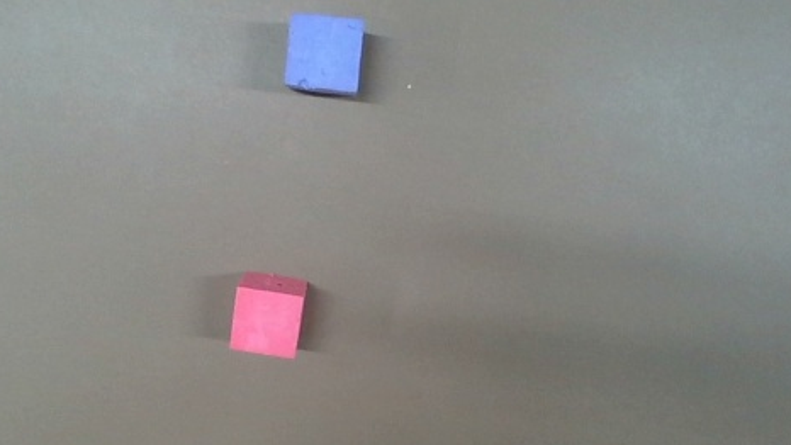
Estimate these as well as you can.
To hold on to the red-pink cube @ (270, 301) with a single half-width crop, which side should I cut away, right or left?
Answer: Right
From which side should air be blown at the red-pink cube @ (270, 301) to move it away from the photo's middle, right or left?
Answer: Right
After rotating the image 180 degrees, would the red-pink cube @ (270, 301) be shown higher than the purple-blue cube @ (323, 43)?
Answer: Yes
